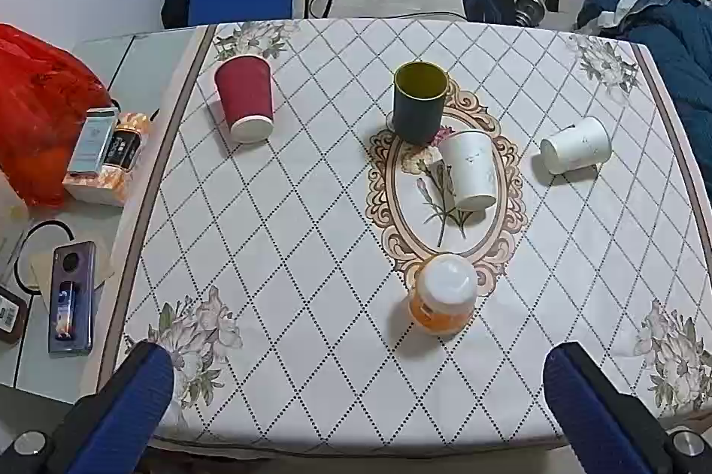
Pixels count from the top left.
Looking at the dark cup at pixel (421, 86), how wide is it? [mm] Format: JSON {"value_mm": 67}
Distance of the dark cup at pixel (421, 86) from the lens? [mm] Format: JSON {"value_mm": 609}
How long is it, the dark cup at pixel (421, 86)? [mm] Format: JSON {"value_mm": 117}
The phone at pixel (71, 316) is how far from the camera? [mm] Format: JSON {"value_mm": 527}
